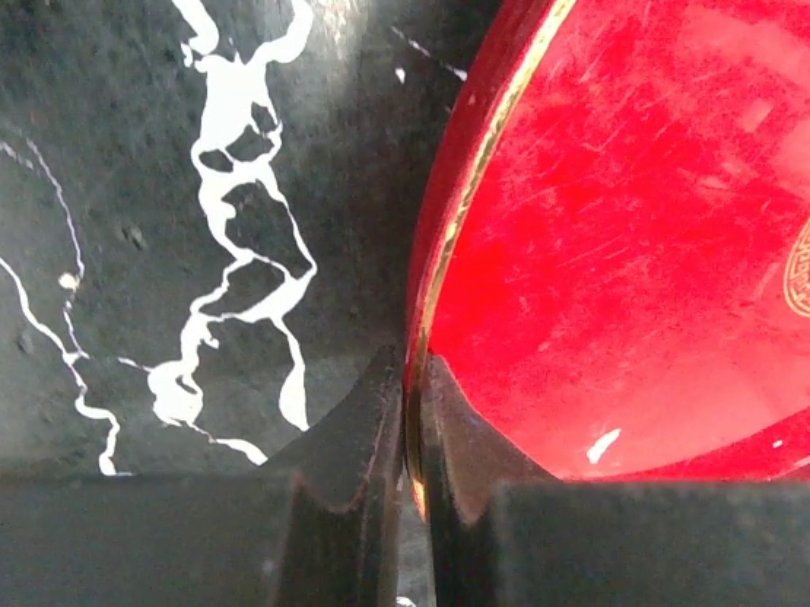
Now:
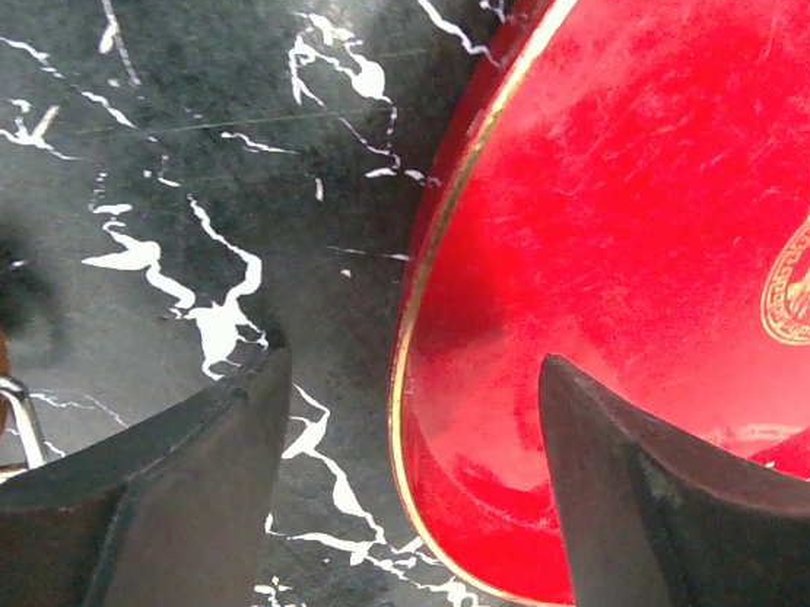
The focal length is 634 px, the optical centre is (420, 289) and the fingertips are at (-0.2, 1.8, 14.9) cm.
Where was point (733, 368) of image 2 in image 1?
[748, 343]
